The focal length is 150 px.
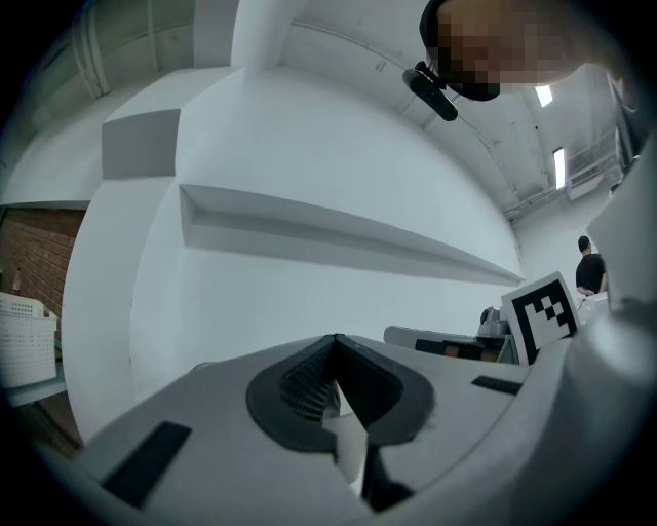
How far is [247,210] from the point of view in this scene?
495 millimetres

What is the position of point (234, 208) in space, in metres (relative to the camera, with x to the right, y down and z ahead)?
(-0.335, -0.190, 0.479)

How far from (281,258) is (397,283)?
544 mm

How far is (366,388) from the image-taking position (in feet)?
0.240

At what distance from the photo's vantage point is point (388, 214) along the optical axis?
0.577 m

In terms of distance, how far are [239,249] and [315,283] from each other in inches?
11.91

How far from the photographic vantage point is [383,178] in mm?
639

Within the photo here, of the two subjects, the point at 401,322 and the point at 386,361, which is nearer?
the point at 386,361

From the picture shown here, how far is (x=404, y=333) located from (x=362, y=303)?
472mm

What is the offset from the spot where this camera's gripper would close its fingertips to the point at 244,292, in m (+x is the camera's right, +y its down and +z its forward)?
(-0.293, 0.048, 0.365)

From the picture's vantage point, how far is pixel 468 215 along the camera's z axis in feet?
3.152

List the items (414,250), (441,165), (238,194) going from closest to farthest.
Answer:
(238,194)
(414,250)
(441,165)

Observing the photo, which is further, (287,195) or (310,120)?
(310,120)

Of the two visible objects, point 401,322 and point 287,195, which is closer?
point 287,195

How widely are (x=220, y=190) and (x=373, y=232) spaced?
1.904 feet

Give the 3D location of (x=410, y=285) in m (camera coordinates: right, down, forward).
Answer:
(0.412, 0.119, 0.741)

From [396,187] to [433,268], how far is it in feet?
1.791

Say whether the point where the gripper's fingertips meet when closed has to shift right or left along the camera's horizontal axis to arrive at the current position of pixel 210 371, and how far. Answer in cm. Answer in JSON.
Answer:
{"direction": "left", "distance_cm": 6.4}

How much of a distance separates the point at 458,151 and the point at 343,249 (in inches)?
87.90

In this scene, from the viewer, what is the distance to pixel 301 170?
19.23 inches

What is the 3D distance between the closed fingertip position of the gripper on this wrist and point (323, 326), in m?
0.466

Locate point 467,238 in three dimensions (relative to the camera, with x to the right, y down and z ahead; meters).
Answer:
(0.922, -0.156, 0.831)

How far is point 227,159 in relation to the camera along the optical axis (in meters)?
0.400

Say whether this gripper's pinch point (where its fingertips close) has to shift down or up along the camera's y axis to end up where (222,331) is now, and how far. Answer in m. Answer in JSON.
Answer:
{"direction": "down", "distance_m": 0.170}

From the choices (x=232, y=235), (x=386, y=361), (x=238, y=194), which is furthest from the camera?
(x=232, y=235)

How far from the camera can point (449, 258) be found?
905mm

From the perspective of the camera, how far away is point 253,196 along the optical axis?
1.402 feet
